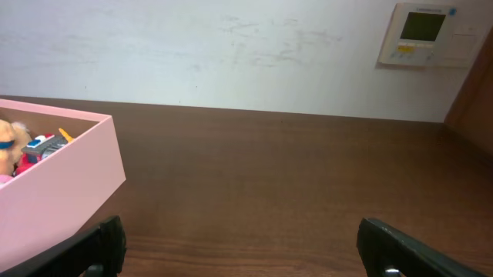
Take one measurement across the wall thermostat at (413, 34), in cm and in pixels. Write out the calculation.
Physical size ≈ 14.1 cm
Edges: (387, 32), (451, 37)
Size in the image = √((451 - 387)² + (37 - 32)²) = 64 px
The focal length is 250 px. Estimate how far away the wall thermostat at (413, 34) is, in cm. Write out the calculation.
Distance from the camera = focal length × physical size / size in the image = 250 × 14.1 / 64 = 55.1 cm
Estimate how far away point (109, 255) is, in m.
0.084
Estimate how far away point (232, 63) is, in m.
0.570
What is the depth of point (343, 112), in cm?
63.5
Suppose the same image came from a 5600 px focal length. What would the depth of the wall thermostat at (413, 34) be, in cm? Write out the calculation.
Distance from the camera = focal length × physical size / size in the image = 5600 × 14.1 / 64 = 1233.8 cm
